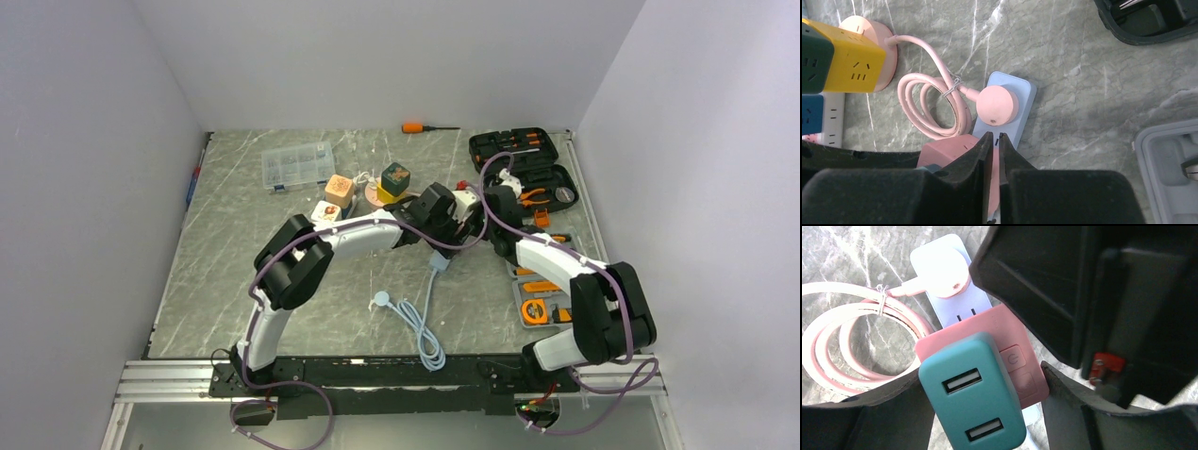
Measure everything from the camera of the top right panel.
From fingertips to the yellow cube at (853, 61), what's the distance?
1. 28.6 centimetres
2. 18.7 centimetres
2
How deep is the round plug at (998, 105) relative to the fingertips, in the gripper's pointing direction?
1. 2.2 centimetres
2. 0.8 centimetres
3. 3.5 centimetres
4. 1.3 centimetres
3
